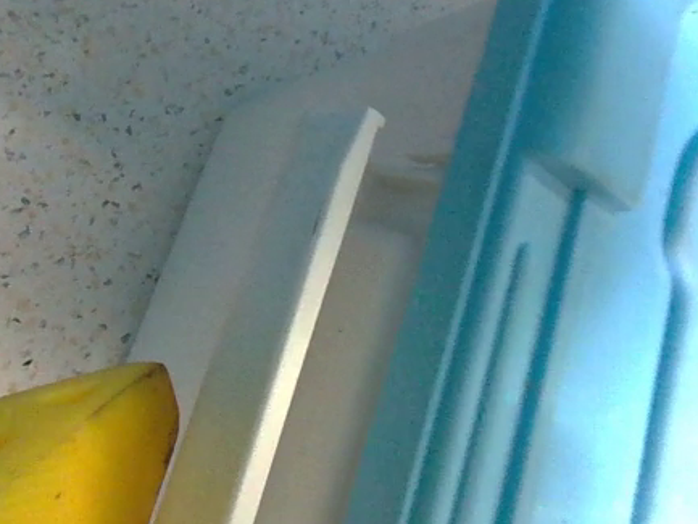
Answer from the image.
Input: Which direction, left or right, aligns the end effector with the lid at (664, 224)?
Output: Right
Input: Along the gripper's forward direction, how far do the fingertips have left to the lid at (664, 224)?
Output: 3 cm
